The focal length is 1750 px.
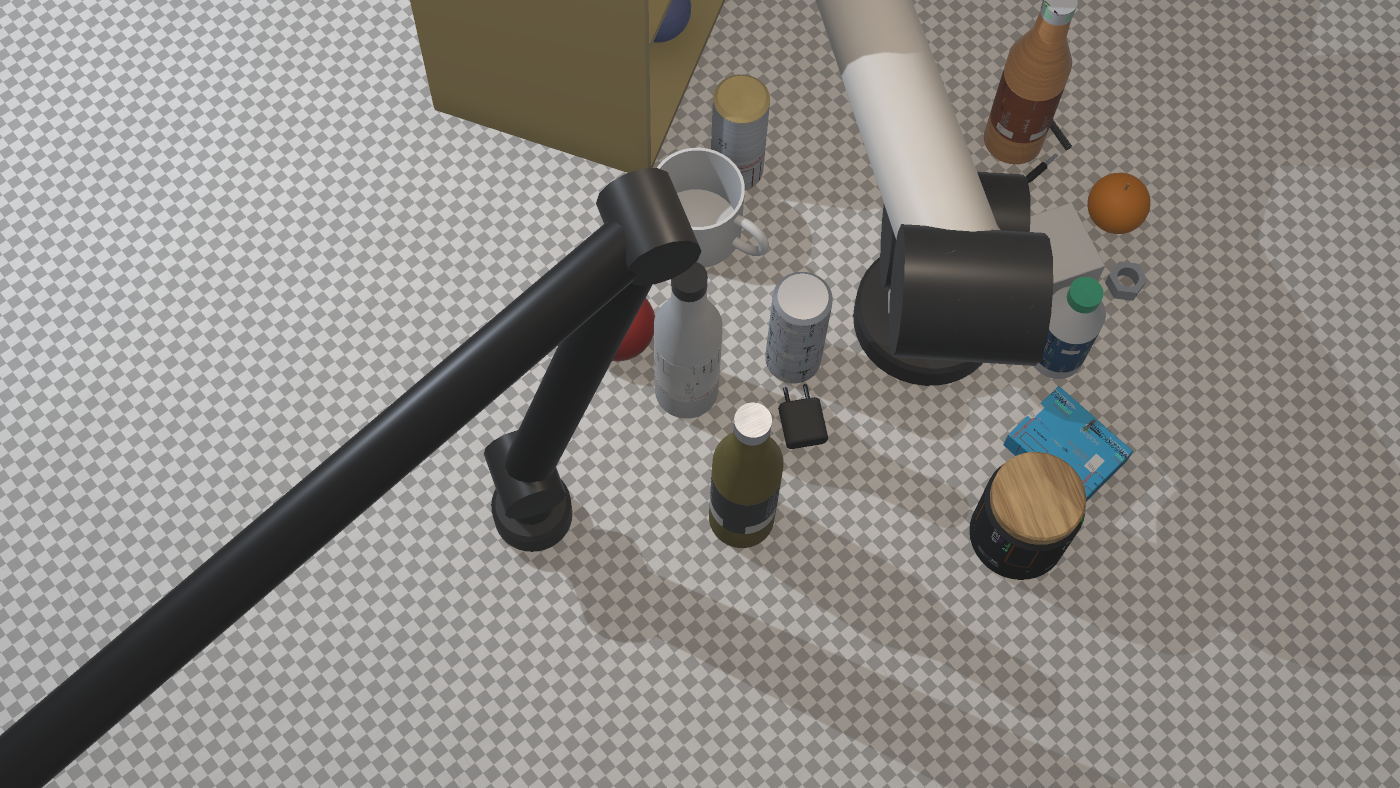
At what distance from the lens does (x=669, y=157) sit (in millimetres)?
1655

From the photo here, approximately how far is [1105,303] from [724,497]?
0.460 meters

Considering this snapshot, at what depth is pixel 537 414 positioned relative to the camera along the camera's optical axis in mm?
1379

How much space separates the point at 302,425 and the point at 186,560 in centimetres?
16.1

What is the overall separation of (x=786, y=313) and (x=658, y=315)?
0.371 feet

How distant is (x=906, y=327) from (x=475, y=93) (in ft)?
1.867

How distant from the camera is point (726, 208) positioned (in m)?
1.717

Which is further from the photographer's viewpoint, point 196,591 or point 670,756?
point 670,756

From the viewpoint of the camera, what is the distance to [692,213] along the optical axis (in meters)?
1.715

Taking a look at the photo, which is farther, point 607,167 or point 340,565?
point 607,167

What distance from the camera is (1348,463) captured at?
1626 millimetres

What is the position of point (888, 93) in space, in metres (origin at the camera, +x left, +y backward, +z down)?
(-0.158, -1.464, -0.252)

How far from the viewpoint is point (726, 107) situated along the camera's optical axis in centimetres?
161.1

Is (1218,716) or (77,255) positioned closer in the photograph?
(1218,716)

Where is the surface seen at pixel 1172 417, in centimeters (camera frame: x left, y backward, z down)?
(-44.4, -164.1, 2.2)

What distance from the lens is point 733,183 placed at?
1677mm

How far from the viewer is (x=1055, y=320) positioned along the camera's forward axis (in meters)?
1.573
